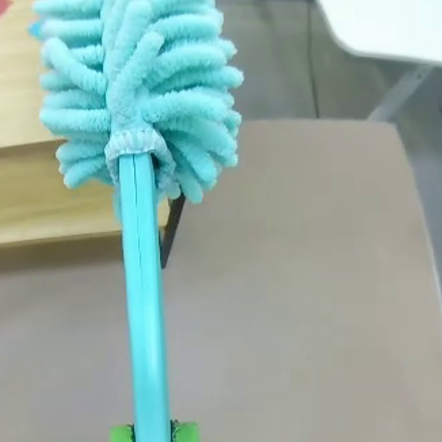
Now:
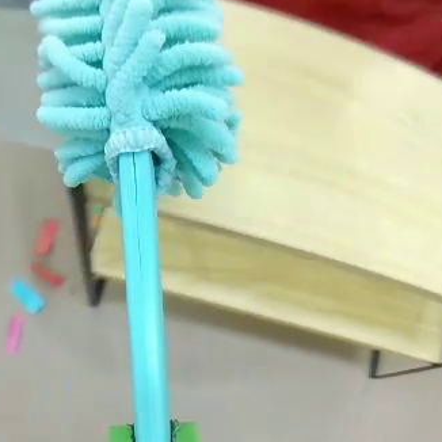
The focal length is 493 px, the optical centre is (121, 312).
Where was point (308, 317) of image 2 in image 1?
out of view
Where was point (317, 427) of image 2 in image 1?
[110, 340]
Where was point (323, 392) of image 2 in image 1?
[104, 302]
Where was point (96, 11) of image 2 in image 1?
moved
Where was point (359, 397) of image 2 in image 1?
hidden
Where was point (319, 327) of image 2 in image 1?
[0, 239]
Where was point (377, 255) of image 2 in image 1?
out of view
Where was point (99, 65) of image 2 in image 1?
moved
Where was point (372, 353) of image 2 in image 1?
hidden
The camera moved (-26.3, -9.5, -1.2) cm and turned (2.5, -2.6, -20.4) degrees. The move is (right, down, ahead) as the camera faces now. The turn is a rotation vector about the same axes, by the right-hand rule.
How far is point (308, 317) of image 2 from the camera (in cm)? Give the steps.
In image 1: out of view, so can't triangulate
Depth by eye ≈ 46.8 cm
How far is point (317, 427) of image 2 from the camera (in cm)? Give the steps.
In image 1: (110, 340)
Lens distortion: too large to triangulate
Depth by eye ≈ 60.6 cm
